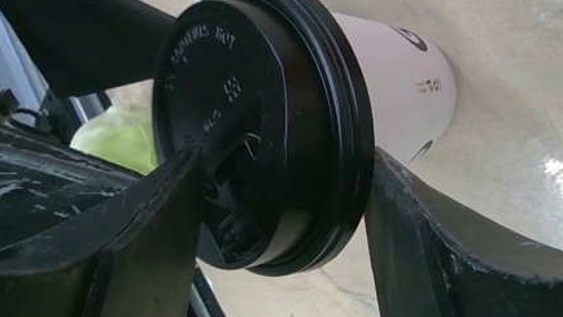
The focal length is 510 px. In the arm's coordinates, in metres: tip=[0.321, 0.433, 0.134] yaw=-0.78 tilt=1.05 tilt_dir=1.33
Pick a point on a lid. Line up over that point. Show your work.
Lid: at (258, 81)
Going straight down, the gripper lands at: (280, 156)
Gap right in the picture ≈ 0.008 m (measured in the arm's xy plane; from this camera angle, the point appears left of the landing spot)
Gap up in the picture ≈ 0.022 m
Picture right, in the arm's axes = (cos(yaw), sin(yaw)) = (cos(-0.78), sin(-0.78)) = (0.711, -0.703)
Picture up, in the arm's axes = (-sin(yaw), cos(yaw)) = (0.703, 0.711)
Move = gap right · picture right + gap up · picture up = 0.008 · (0.711, -0.703) + 0.022 · (0.703, 0.711) = (0.021, 0.010) m
Target = tip + move = (0.321, 0.433) + (0.021, 0.010) = (0.342, 0.443) m
Distance to move = √(0.021² + 0.010²) = 0.023 m
Already lined up (within 0.02 m)? 0.023 ≥ 0.02, so no
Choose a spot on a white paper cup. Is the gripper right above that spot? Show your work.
White paper cup: at (411, 86)
Going straight down, the gripper lands at: (280, 156)
Gap right in the picture ≈ 0.005 m
Gap up in the picture ≈ 0.019 m
Picture right, in the arm's axes = (cos(yaw), sin(yaw)) = (cos(-0.78), sin(-0.78)) = (0.711, -0.703)
Picture up, in the arm's axes = (-sin(yaw), cos(yaw)) = (0.703, 0.711)
Move = gap right · picture right + gap up · picture up = 0.005 · (0.711, -0.703) + 0.019 · (0.703, 0.711) = (0.017, 0.010) m
Target = tip + move = (0.321, 0.433) + (0.017, 0.010) = (0.338, 0.443) m
Distance to move = √(0.017² + 0.010²) = 0.01972 m
Lined up (within 0.02 m)? 0.01972 < 0.02, so yes
